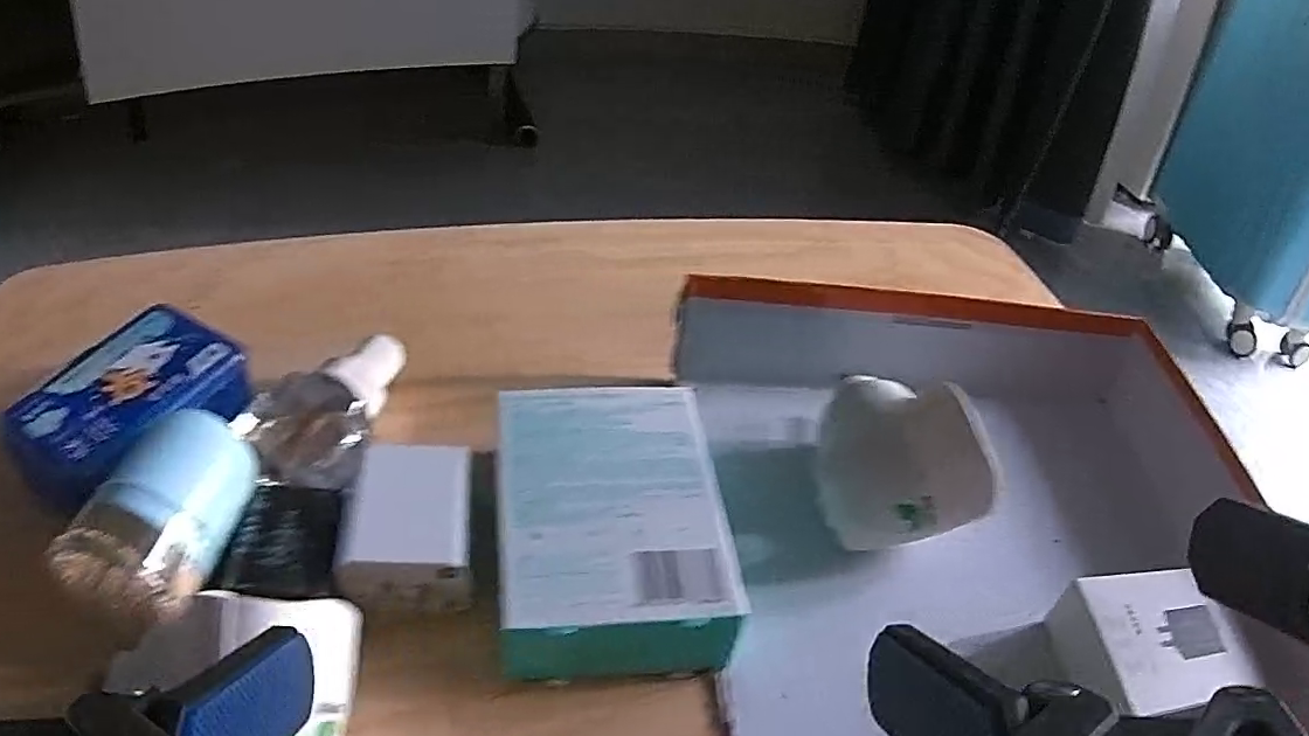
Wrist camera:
Query: Need depth of the small white box at pixel 410,519 from the camera. I need it in cm.
Result: 25.8 cm
Query: Determine the physical width of the teal box at pixel 609,525. I need it in cm.
Result: 6.8 cm
Query: Is the open orange-rimmed box at pixel 1170,367 or is the small white carton at pixel 1154,641 the farther one from the camera?
Result: the open orange-rimmed box
Query: Estimate the camera's range to the blue tin at pixel 125,386. I need it in cm.
Result: 27.7 cm
